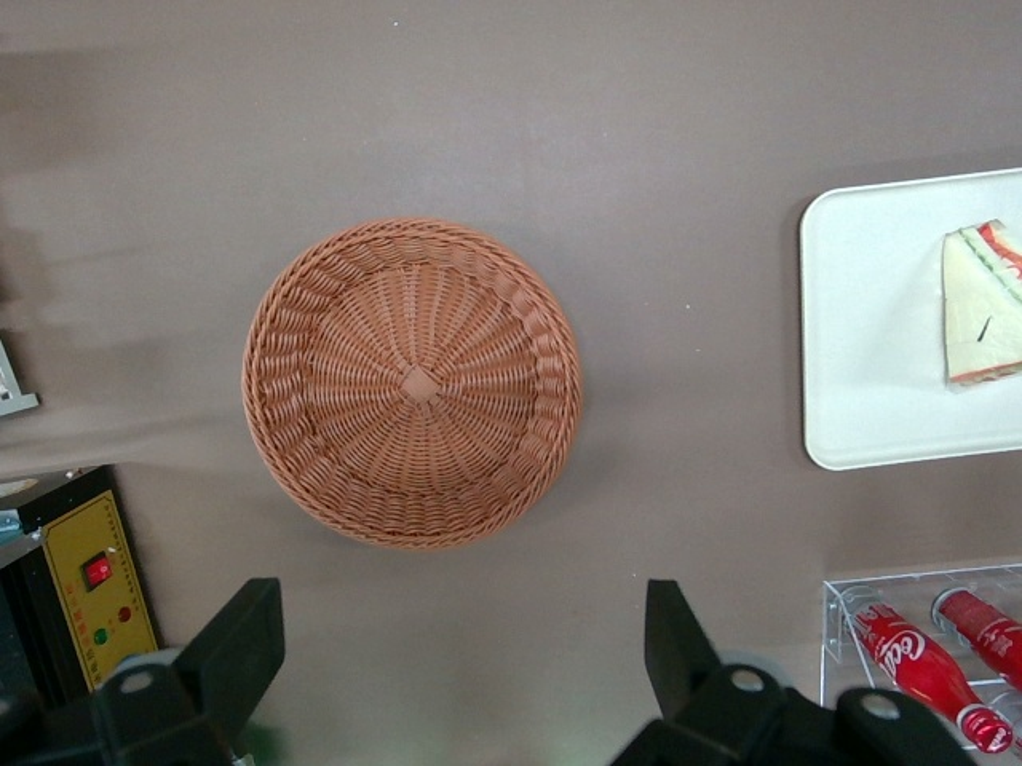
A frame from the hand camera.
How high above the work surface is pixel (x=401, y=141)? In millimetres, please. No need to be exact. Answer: Approx. 0 mm.
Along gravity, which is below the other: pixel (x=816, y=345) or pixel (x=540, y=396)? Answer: Pixel (x=816, y=345).
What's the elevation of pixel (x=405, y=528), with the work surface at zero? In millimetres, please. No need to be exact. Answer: Approx. 50 mm.
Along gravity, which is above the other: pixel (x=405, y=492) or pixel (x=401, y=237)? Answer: Pixel (x=401, y=237).
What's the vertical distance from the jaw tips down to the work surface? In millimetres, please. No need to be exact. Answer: Approx. 430 mm.
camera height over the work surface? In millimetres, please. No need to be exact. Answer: Approx. 580 mm.
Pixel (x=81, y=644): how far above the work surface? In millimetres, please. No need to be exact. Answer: Approx. 105 mm.
